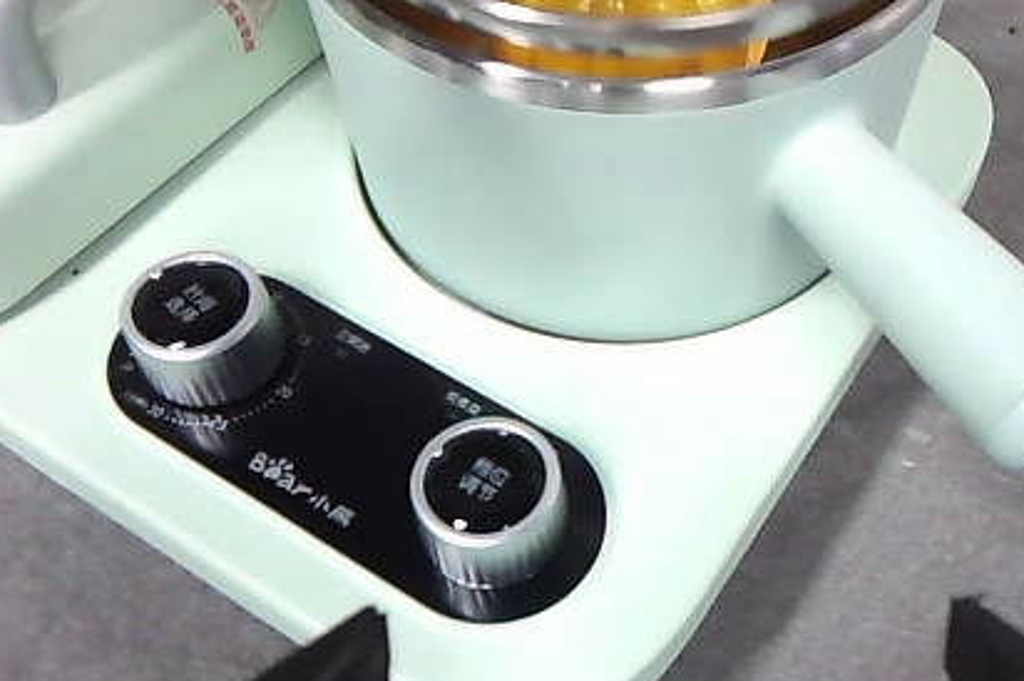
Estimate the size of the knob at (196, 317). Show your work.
Actual size: about 3.7 cm
Edge pixels: (161, 265), (248, 395)
Apparent size = sqrt((248 - 161)^2 + (395 - 265)^2) = 156 px
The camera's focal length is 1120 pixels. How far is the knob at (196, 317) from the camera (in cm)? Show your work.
Depth = focal length * actual size / apparent size = 1120 * 3.7 / 156 = 26.6 cm
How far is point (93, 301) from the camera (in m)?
0.29
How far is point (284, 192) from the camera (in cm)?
31.3
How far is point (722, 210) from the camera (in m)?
0.25
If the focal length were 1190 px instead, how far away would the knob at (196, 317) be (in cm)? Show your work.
Depth = focal length * actual size / apparent size = 1190 * 3.7 / 156 = 28.2 cm
